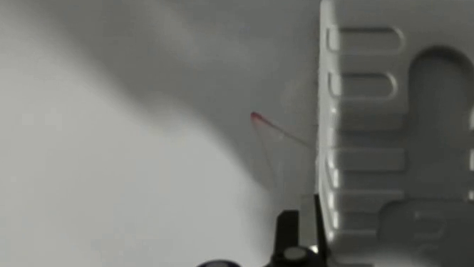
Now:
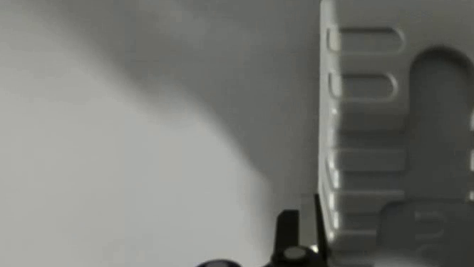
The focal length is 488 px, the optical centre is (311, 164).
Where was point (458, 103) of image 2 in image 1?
moved
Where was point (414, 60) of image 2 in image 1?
moved
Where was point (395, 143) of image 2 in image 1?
moved
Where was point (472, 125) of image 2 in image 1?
moved
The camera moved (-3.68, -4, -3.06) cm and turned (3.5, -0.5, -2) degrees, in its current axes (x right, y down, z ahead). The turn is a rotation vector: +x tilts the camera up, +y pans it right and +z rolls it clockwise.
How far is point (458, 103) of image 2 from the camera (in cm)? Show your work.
Same point in image 1: it moved, so can't triangulate
Depth by eye ≈ 12.2 cm
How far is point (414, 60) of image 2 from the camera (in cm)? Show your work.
Same point in image 1: it moved, so can't triangulate
Depth by eye ≈ 11.9 cm
